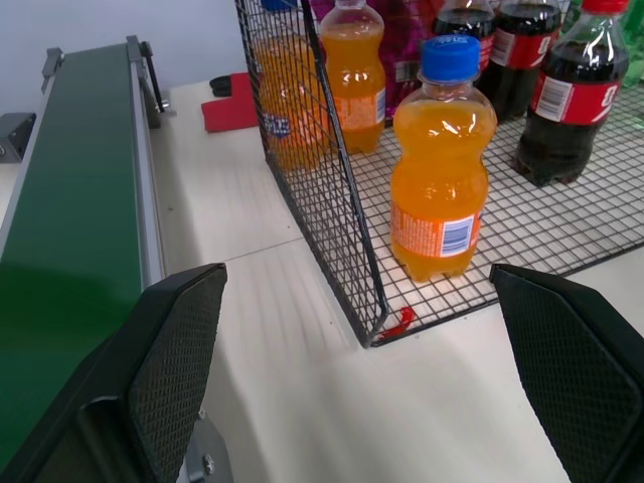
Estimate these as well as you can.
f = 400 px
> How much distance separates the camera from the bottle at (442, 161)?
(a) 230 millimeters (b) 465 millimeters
a
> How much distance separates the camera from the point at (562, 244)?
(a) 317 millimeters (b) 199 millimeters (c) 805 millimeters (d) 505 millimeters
a
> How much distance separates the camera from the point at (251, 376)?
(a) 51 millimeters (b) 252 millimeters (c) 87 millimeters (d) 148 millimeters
b
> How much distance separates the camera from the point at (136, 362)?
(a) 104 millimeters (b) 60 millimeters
b
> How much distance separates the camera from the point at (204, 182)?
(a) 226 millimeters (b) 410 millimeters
b
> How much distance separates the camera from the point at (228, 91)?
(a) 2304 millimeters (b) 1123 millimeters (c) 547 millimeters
c
